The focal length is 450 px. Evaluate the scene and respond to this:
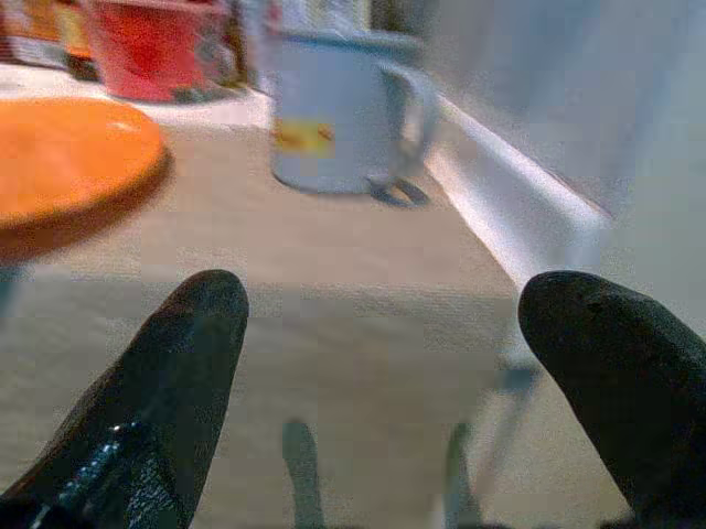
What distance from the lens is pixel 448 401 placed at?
205 mm

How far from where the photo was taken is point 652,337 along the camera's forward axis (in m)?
0.067

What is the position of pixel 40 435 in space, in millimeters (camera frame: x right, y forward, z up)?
(-150, 210, -84)

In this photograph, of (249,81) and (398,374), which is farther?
(249,81)

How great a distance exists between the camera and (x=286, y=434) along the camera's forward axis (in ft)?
0.706

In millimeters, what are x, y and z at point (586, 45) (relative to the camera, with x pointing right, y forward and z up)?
(96, 182, 88)

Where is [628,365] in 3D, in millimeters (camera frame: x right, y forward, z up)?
(43, 70, -17)

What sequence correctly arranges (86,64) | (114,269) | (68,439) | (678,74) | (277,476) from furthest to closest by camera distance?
(86,64), (277,476), (114,269), (678,74), (68,439)

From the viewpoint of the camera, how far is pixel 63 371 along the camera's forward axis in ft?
0.613

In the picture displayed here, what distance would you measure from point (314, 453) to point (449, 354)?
0.298 feet

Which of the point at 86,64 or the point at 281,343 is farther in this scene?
the point at 86,64

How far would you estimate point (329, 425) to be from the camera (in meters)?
0.212

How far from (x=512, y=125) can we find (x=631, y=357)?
0.204 m

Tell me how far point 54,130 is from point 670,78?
0.323 metres

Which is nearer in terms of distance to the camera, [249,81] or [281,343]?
[281,343]

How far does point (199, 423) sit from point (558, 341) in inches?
2.68

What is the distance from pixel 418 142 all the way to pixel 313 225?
0.211ft

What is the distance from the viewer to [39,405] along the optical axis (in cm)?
19.8

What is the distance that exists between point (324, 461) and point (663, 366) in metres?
0.196

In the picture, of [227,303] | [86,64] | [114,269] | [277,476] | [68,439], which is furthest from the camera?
[86,64]

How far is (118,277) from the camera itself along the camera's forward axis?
16.6 centimetres

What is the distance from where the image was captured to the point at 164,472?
0.201ft

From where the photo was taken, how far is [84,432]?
0.182 ft
